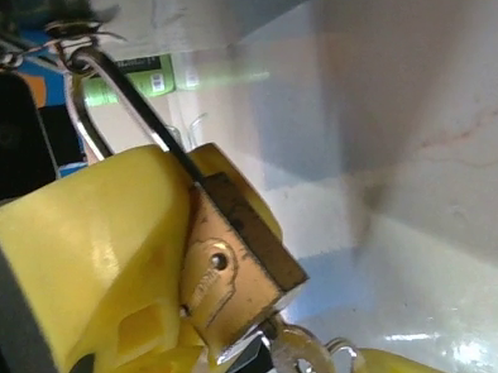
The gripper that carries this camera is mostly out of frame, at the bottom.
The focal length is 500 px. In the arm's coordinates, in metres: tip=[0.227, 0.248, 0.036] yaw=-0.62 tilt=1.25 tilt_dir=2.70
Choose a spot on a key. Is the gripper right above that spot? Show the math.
Key: pixel (283, 340)
Spot straight below the gripper: (315, 362)
Gap right in the picture ≈ -0.007 m
Gap up in the picture ≈ 0.000 m
Picture right, in the arm's axes = (cos(yaw), sin(yaw)) = (cos(-0.62), sin(-0.62)) = (0.814, -0.581)
Picture up, in the arm's axes = (-sin(yaw), cos(yaw)) = (0.581, 0.814)
Move = gap right × picture right + gap up × picture up = -0.007 × (0.814, -0.581) + 0.000 × (0.581, 0.814) = (-0.006, 0.004) m
Goal = tip + move = (0.227, 0.248) + (-0.006, 0.004) = (0.221, 0.252) m
Length of the move = √((-0.006)² + 0.004²) = 0.007 m
Lined up (within 0.02 m)? 0.007 < 0.02, so yes
